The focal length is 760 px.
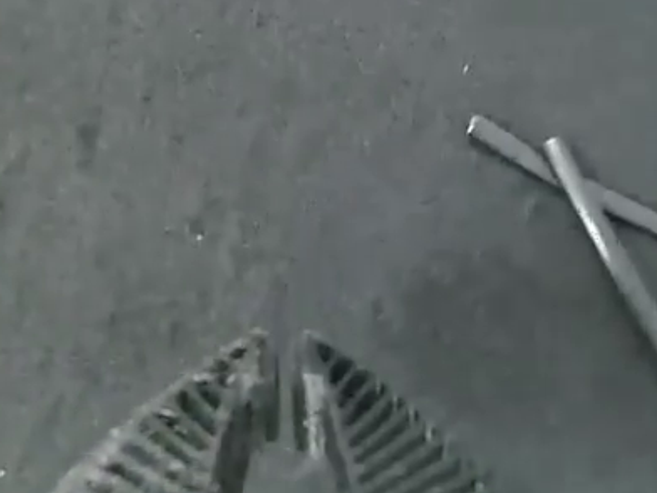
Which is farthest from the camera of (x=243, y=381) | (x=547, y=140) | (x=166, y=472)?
(x=547, y=140)

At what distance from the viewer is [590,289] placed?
175mm

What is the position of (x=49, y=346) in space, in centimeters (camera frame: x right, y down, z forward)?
(-6.4, 2.3, 17.5)

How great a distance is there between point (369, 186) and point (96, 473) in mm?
98

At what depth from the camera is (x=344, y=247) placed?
0.175 metres

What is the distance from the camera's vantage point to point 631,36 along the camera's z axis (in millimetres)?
175

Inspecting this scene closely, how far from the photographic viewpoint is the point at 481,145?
6.90 inches

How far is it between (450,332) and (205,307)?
57 mm

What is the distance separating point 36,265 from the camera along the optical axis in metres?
0.174

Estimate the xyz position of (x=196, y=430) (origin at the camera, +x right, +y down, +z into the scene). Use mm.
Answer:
(-18, 25, 104)

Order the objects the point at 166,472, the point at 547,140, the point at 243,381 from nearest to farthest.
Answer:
the point at 166,472, the point at 243,381, the point at 547,140

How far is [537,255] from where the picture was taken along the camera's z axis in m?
0.175

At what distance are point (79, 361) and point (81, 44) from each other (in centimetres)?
7.2

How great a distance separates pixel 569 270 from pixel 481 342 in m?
0.026

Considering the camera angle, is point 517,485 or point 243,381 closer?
point 243,381

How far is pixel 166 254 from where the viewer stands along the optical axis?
0.572ft

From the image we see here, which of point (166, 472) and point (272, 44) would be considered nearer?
point (166, 472)

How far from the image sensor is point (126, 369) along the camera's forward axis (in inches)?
6.89

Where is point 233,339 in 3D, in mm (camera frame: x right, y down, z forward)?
(-22, 21, 174)

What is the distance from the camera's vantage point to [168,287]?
0.573 ft

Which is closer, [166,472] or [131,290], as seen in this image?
[166,472]

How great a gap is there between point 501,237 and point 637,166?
0.115ft

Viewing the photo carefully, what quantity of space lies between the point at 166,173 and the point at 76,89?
0.091ft
